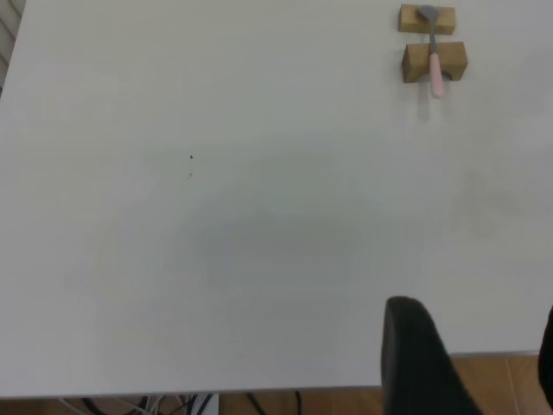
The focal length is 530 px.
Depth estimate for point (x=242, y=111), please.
22.4 inches
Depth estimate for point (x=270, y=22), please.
24.5 inches
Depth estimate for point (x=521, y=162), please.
21.0 inches
